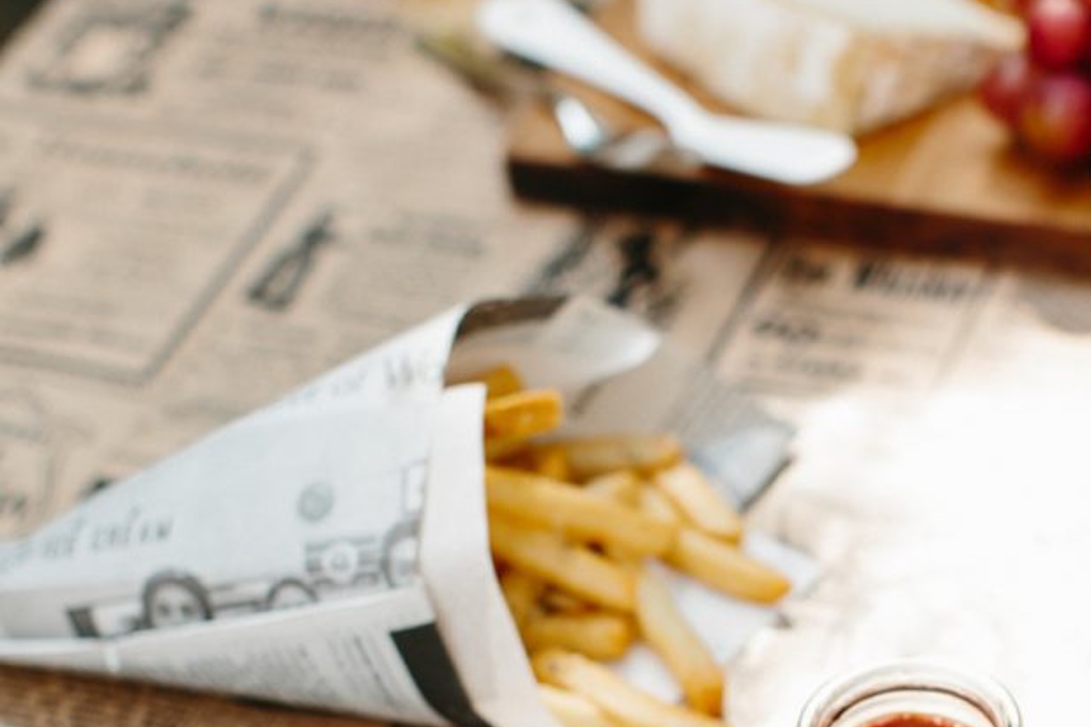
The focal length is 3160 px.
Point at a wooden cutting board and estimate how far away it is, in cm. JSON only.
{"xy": [858, 204], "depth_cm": 82.5}
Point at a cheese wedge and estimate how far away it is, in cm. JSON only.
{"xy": [810, 25], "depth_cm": 82.2}
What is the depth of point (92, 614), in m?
0.73
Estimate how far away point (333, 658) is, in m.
0.71
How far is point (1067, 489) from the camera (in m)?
0.76
